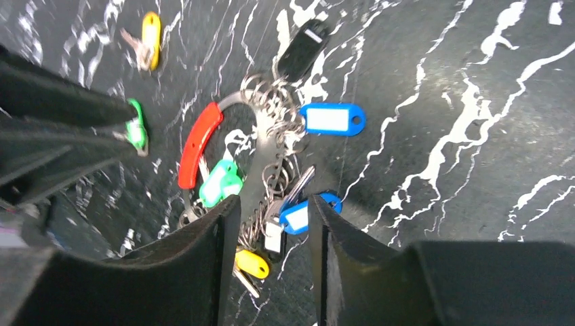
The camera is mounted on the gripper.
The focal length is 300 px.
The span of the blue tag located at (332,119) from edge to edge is twenty-one millimetres.
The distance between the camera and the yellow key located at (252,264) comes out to two hundred fifty millimetres.
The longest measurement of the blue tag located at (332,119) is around forty-two millimetres.
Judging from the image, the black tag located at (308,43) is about forty-six millimetres long.
